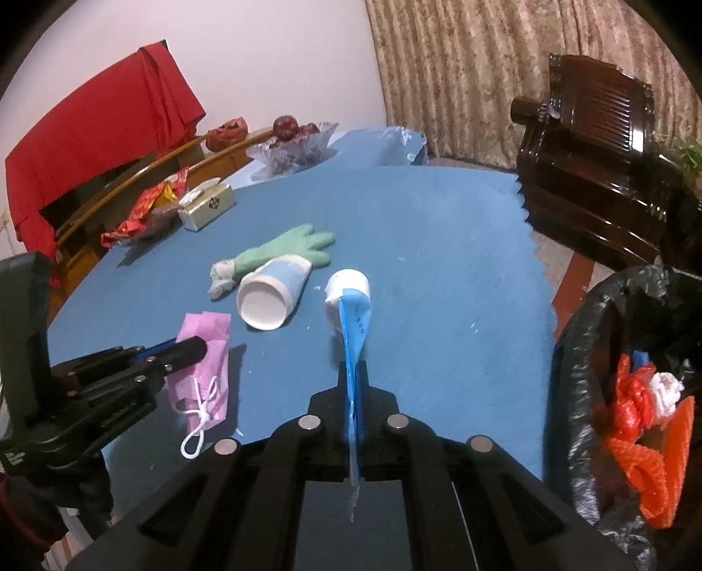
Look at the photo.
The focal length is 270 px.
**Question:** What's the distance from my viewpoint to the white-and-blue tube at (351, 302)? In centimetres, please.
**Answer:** About 13.3 cm.

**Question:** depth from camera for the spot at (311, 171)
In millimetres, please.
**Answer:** Around 561 mm.

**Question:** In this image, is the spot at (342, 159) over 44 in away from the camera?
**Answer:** No.

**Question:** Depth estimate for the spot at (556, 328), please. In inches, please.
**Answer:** I'd say 7.0 in.

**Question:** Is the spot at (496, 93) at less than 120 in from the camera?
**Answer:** Yes.

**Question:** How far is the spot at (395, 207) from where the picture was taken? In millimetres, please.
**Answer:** Roughly 359 mm from the viewpoint.

